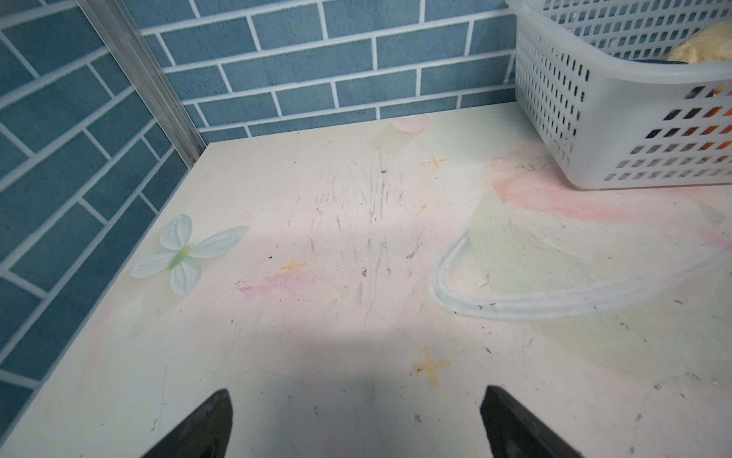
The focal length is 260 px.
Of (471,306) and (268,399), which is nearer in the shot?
(268,399)

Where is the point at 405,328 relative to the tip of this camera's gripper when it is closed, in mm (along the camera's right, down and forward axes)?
(35, 2, 87)

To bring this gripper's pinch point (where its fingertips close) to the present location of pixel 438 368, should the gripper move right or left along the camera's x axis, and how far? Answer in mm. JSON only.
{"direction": "right", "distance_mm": 52}

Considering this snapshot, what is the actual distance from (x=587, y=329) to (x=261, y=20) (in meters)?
0.449

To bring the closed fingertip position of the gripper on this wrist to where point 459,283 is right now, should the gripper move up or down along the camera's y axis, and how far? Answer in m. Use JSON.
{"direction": "up", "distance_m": 0.025}

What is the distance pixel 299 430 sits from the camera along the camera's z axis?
15.1 cm

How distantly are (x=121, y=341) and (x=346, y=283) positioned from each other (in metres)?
0.184

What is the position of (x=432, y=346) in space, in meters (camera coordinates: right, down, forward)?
(0.050, 0.061, 0.171)

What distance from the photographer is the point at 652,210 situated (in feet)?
0.711

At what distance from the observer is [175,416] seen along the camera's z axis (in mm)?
164

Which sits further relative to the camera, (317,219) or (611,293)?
(317,219)

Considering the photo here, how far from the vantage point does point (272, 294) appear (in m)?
0.213

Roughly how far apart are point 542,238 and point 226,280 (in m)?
0.273

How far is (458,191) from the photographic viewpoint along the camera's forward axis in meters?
0.262

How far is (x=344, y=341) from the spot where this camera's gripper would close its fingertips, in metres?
0.087

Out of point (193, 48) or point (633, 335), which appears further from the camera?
point (193, 48)

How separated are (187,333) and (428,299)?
0.189 meters

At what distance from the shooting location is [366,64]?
36.0 centimetres

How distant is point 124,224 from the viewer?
32.9cm

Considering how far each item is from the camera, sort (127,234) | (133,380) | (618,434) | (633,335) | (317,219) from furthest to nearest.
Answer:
1. (127,234)
2. (317,219)
3. (133,380)
4. (633,335)
5. (618,434)

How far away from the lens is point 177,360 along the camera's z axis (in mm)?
188

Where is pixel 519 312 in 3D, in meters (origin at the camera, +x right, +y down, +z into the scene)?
(0.113, 0.041, 0.178)

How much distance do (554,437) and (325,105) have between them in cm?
43.2

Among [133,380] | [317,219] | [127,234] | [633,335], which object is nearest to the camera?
[633,335]

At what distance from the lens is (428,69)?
363mm

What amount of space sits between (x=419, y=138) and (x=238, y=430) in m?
0.333

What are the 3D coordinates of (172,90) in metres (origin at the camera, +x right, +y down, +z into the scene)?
(-0.276, -0.222, 0.384)
